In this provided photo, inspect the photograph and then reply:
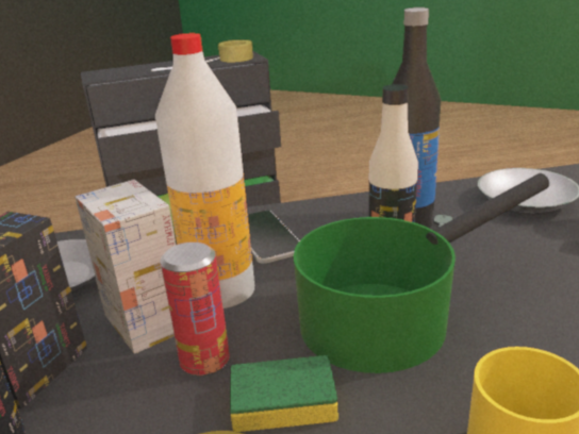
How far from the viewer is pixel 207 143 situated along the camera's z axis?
624mm

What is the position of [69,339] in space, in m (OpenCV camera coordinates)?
(-0.237, 0.132, 0.630)

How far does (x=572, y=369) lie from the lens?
461 mm

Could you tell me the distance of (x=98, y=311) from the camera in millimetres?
726

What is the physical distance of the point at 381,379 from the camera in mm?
586

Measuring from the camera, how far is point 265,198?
2046 millimetres

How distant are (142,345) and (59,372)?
0.09m

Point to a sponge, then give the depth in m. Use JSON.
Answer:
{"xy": [282, 394], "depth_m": 0.535}

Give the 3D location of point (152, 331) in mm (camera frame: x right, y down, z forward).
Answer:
(-152, 127, 649)

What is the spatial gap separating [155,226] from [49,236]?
0.340ft

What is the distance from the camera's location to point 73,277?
0.80 metres

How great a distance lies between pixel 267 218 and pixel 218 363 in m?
0.34

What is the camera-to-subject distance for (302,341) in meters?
0.65

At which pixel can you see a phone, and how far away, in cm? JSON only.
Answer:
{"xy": [269, 237], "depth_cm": 85.5}

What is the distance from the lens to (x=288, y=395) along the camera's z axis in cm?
53.3

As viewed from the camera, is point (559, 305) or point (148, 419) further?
point (559, 305)

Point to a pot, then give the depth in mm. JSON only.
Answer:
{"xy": [383, 271], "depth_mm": 726}

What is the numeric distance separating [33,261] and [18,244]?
0.03 m

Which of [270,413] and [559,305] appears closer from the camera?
[270,413]
